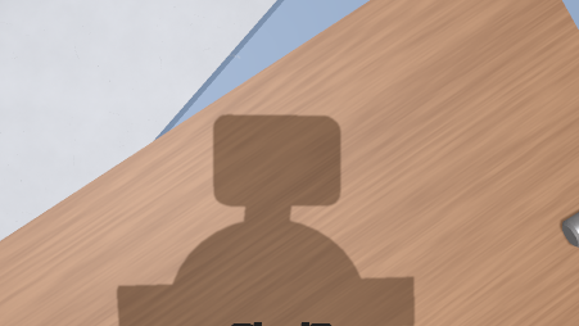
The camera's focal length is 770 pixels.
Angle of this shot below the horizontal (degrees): 82
